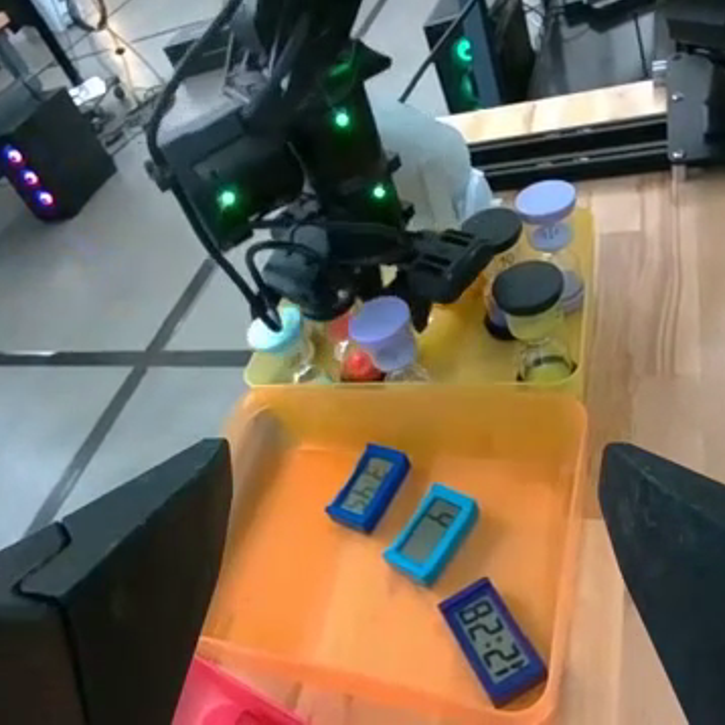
Q1. Would the hand remain short of the grey display @ (501, 655) following a 99 millimeters forward move along its axis?
A1. yes

Q2. How far to the left or right of where the gripper is pointing is the orange tray @ (320, 620)?
A2. 42 millimeters left

Q3. Q: Based on the wrist camera image, which vertical direction must the end effector shift to point directly at the orange tray @ (320, 620)?
A3. down

Q4. The grey display @ (501, 655), left or right of the fingertips, and how much?
A4. 62 millimeters right

Q5. Going 400 millimeters along the direction the fingers point: short of the orange tray @ (320, 620) still?
A5. no

